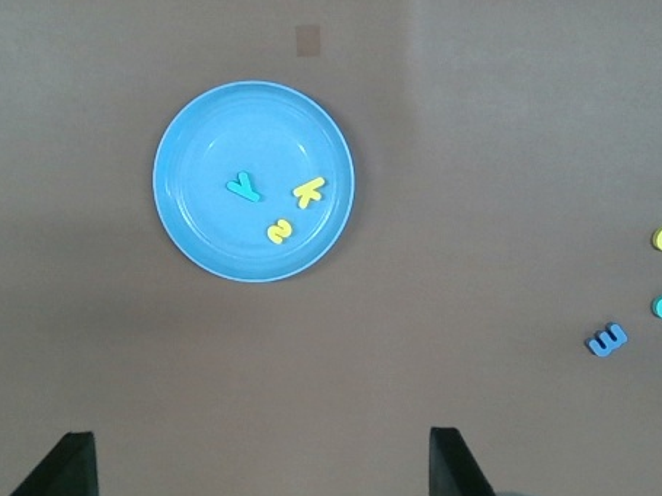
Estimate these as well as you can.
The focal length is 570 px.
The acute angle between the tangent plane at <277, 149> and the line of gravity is 89 deg.
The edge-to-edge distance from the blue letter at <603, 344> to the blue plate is 28.9 centimeters.
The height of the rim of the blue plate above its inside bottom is 1.7 centimeters.
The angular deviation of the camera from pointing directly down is 11 deg.
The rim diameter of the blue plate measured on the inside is 18.7 centimeters.
